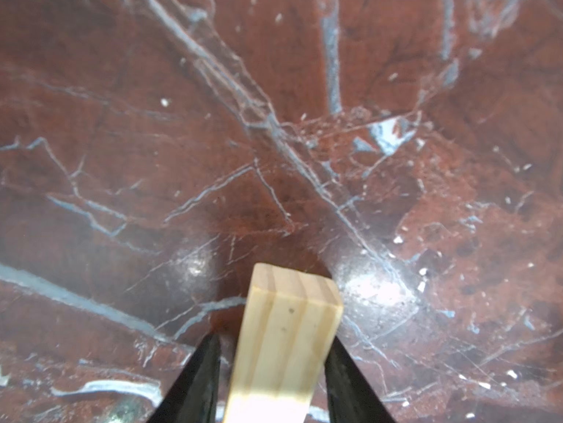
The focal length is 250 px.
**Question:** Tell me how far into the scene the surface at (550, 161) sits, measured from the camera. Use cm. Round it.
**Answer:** 8 cm

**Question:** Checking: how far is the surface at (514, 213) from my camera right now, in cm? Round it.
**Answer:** 8 cm

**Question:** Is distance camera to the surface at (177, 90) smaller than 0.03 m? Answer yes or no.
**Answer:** No

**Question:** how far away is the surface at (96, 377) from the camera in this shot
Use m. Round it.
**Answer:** 0.10 m

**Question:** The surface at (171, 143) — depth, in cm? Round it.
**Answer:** 7 cm

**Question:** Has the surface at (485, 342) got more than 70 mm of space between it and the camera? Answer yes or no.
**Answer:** Yes

